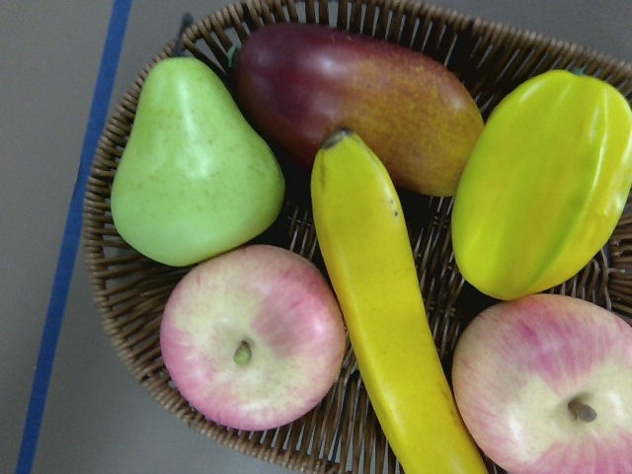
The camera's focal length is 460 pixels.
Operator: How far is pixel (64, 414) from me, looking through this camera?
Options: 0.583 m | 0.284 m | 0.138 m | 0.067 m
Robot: 0.284 m
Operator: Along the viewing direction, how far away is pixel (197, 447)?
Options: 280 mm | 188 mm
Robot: 280 mm
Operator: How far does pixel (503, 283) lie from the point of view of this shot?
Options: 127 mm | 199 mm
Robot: 199 mm
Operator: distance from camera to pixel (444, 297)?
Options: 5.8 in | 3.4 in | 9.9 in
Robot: 9.9 in
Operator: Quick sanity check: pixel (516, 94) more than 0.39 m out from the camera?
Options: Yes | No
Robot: No
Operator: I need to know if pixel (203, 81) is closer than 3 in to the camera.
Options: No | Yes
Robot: No
